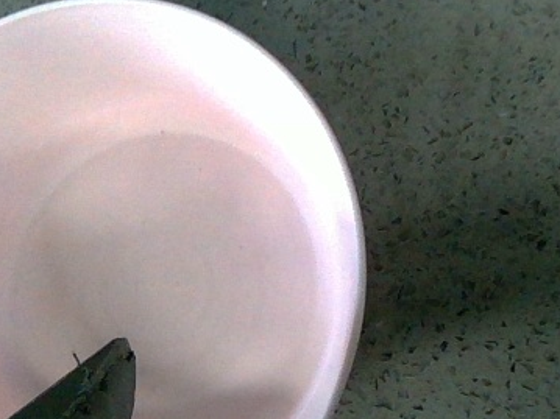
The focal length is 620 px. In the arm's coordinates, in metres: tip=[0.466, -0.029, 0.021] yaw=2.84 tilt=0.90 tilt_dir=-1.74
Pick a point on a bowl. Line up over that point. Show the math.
Bowl: at (106, 170)
Where the gripper would land: (406, 389)
Error right in the image ≈ -0.079 m
Error up in the image ≈ 0.056 m
Image right, in the arm's axes = (cos(yaw), sin(yaw)) = (cos(2.84), sin(2.84)) = (-0.955, 0.297)
Image up, in the arm's axes = (-sin(yaw), cos(yaw)) = (-0.297, -0.955)
Move = error right × image right + error up × image up = -0.079 × (-0.955, 0.297) + 0.056 × (-0.297, -0.955) = (0.059, -0.077) m
New position = tip + move = (0.466, -0.029) + (0.059, -0.077) = (0.525, -0.106) m
Length of the move = √(0.059² + (-0.077)²) = 0.097 m
Already lined up (within 0.02 m)? 0.097 ≥ 0.02, so no
